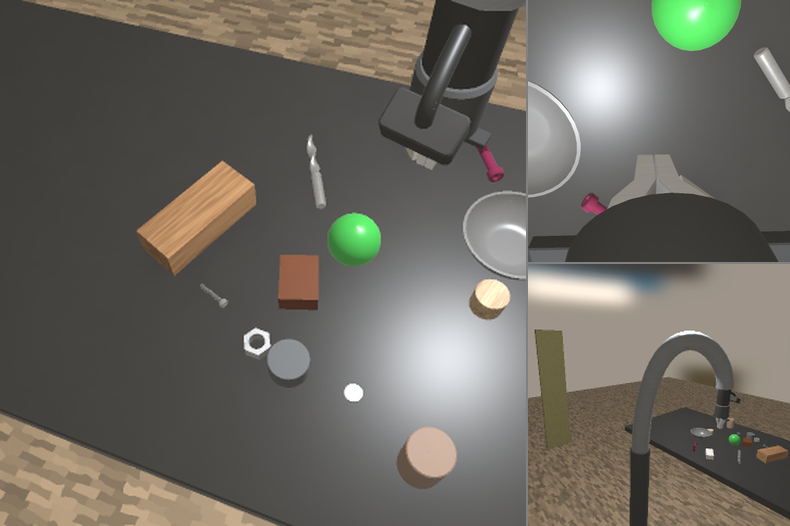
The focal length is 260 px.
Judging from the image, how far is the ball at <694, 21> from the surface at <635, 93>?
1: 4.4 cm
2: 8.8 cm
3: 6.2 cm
2
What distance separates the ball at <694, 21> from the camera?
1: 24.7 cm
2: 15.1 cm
2
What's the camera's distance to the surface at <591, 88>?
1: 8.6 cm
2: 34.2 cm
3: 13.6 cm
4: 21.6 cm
4
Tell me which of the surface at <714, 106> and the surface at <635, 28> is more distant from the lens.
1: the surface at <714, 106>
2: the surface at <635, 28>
1
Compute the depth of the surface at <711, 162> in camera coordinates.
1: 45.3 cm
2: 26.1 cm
2
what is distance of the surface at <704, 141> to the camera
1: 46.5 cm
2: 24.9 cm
2
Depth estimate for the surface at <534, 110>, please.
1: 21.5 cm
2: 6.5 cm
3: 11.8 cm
1
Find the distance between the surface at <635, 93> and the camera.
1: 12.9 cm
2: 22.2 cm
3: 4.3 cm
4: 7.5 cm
2
